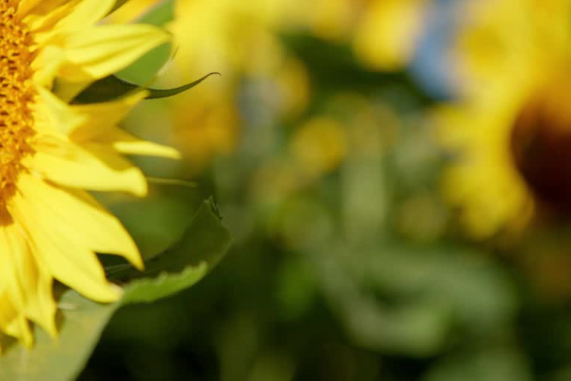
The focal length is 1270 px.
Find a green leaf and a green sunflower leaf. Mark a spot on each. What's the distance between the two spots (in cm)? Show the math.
Green leaf: at (92, 313), depth ≈ 30.6 cm
Green sunflower leaf: at (127, 88), depth ≈ 31.8 cm
Gap in the image plane ≈ 5.5 cm
Depth gap = 31.8 - 30.6 = 1.2 cm
Straight-line distance = sqrt(gap in the image plane^2 + depth gap^2) = sqrt(5.5^2 + 1.2^2) = 5.6 cm
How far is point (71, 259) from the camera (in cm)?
31.1
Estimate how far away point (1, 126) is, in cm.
33.3
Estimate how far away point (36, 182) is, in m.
0.325
